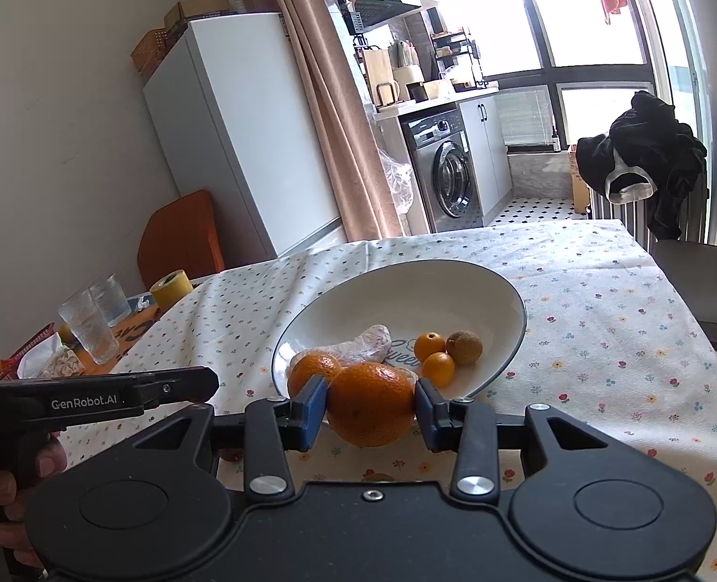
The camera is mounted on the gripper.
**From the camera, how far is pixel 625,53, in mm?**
Close to 1437 millimetres.

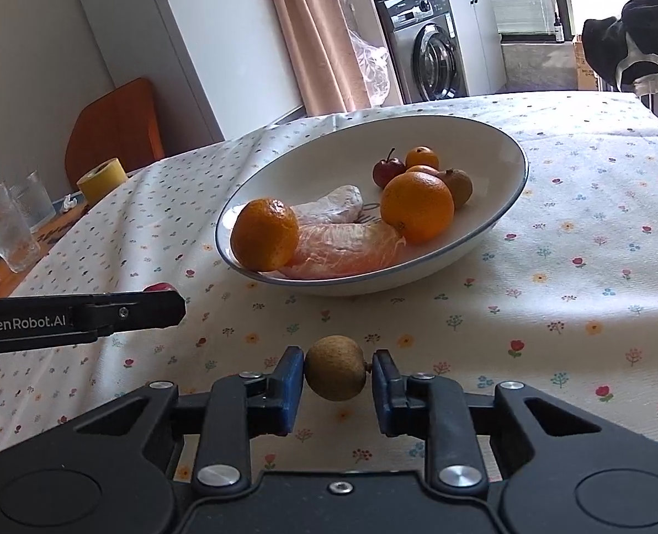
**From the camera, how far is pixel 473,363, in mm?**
Close to 171 millimetres.

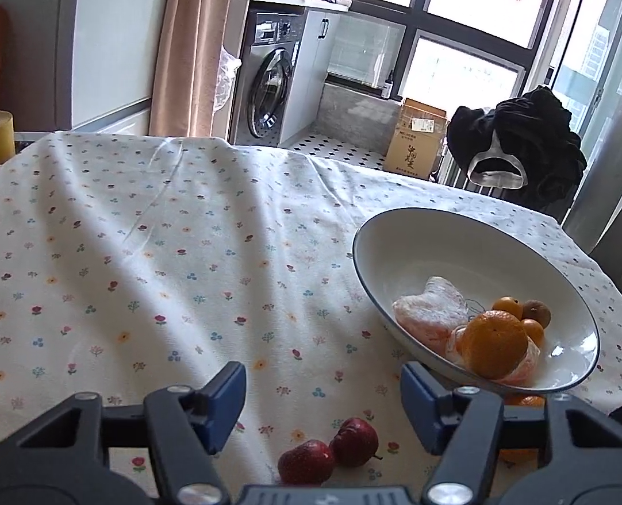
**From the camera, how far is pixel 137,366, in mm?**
Close to 215 millimetres.

